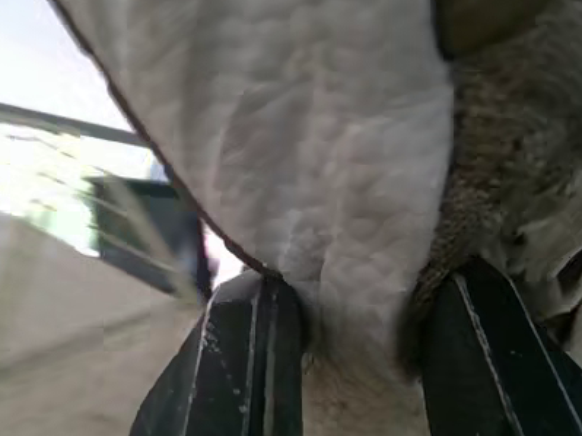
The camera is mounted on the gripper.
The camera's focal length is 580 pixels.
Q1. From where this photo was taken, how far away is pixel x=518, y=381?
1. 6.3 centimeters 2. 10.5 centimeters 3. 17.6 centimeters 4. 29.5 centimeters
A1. 1. 6.3 centimeters

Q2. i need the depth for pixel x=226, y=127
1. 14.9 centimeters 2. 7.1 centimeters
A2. 2. 7.1 centimeters

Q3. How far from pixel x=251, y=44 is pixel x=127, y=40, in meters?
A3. 0.016 meters

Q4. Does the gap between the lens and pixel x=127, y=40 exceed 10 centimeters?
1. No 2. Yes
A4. 1. No

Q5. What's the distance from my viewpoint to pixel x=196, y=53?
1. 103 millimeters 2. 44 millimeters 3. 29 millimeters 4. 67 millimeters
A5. 4. 67 millimeters

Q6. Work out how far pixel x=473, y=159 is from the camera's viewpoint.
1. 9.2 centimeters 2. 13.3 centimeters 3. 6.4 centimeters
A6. 3. 6.4 centimeters

